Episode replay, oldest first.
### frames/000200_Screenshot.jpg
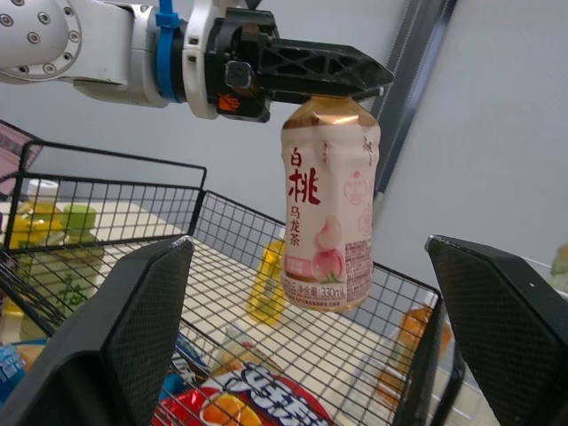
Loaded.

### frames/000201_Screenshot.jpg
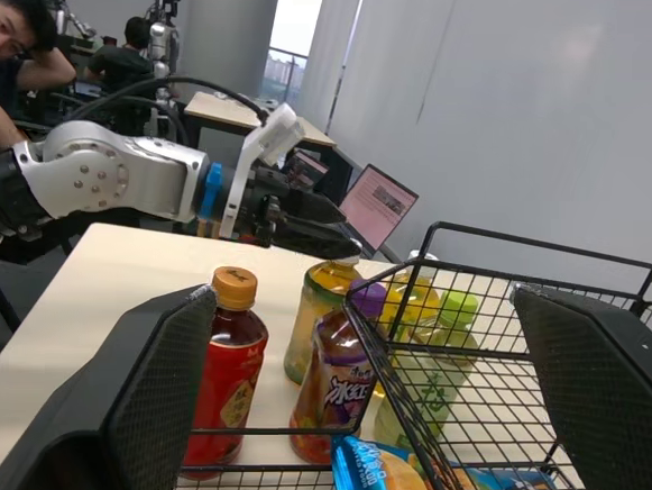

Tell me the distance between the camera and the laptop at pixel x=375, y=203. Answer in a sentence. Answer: The distance between the camera and the laptop at pixel x=375, y=203 comes out to 116.9 cm.
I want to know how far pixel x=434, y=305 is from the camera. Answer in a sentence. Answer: Looking through the camera, pixel x=434, y=305 is about 33.1 cm away.
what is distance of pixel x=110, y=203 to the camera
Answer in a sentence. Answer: From the look of it, pixel x=110, y=203 is 32.0 cm from the camera.
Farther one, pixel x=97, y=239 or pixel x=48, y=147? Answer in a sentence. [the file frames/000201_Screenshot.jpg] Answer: Between pixel x=97, y=239 and pixel x=48, y=147, the greater distance from the camera belongs to pixel x=97, y=239.
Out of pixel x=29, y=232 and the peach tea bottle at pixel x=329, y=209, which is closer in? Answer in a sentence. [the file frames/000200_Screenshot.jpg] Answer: Of the peach tea bottle at pixel x=329, y=209 and pixel x=29, y=232, the one nearer the lens is the peach tea bottle at pixel x=329, y=209.
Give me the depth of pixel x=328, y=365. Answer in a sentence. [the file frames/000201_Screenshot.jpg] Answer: The distance from the camera to pixel x=328, y=365 is 30.4 cm.
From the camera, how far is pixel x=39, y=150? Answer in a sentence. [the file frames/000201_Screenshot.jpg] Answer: From where the picture was taken, pixel x=39, y=150 is about 30.5 cm away.
